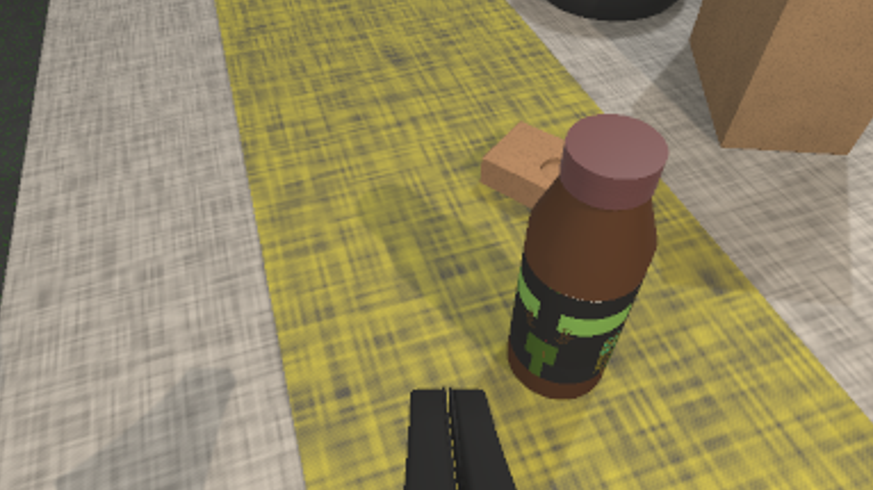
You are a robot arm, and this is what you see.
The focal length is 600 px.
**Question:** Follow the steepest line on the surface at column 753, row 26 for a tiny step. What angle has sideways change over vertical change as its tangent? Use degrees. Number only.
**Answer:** 0

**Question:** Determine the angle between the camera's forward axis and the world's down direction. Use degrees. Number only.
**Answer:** 40

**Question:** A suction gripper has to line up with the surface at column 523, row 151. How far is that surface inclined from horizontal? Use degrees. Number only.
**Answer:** 0

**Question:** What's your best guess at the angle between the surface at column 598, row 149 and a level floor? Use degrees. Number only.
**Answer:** 0

